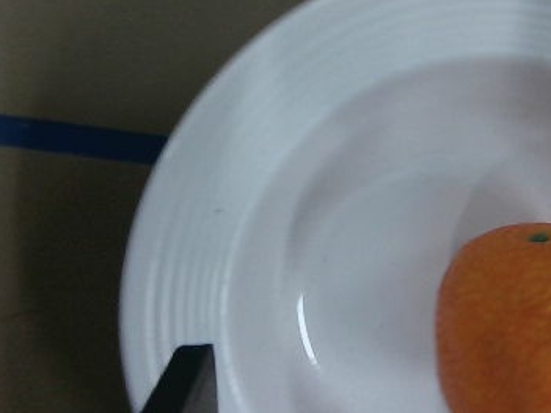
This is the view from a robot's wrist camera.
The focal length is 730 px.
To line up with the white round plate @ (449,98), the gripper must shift right.
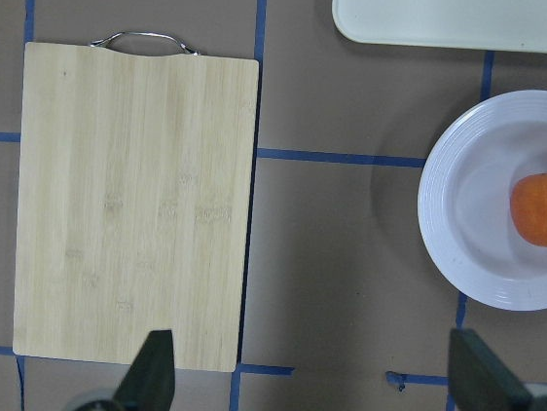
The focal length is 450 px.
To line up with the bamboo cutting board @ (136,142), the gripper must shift left.
